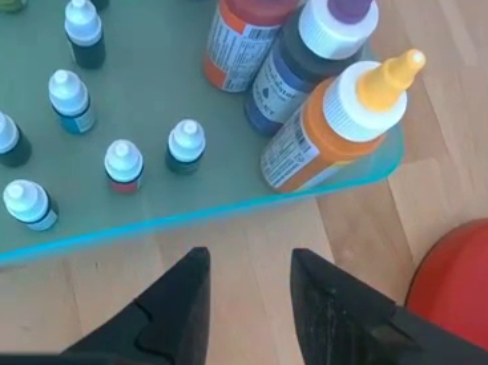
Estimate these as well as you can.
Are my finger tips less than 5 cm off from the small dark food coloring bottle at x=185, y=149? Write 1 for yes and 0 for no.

0

